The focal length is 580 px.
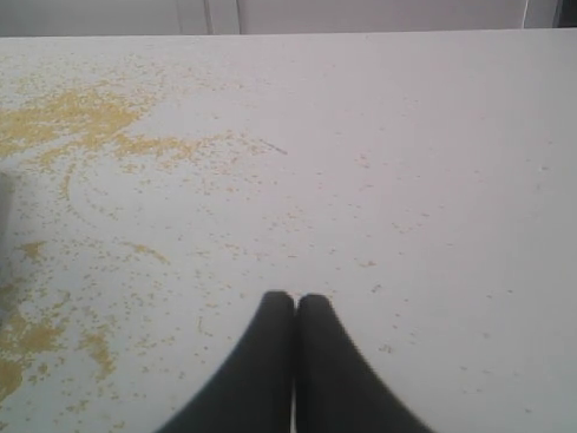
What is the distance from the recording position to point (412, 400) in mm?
310

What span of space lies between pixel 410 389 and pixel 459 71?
1.301 feet

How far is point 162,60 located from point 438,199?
0.39 metres

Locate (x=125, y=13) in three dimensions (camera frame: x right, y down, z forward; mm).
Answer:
(-267, -333, 944)

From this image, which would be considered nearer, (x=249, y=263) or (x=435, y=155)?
(x=249, y=263)

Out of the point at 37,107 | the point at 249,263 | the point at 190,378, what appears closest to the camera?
the point at 190,378

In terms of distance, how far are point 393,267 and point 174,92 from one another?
1.083 feet

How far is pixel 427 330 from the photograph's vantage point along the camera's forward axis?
0.34 metres

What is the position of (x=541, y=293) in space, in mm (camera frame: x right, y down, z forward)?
(155, 47, 362)

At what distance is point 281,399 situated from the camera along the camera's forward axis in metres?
0.08

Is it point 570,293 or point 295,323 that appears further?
point 570,293

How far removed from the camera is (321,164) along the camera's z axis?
484 mm

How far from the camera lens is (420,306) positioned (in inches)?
14.13

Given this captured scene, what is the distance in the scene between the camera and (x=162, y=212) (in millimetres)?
445

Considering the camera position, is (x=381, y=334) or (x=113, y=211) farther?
(x=113, y=211)

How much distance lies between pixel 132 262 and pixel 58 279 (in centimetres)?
4.8

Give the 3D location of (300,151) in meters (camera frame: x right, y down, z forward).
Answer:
(0.010, -0.056, 0.501)

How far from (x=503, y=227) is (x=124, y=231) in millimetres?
272

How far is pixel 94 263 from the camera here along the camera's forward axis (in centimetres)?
40.5

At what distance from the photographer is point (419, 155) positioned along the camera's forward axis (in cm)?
48.6

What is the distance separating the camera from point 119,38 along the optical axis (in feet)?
2.39

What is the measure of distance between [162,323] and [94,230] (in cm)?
11.2

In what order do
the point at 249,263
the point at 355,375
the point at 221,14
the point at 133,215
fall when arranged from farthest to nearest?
the point at 221,14 → the point at 133,215 → the point at 249,263 → the point at 355,375
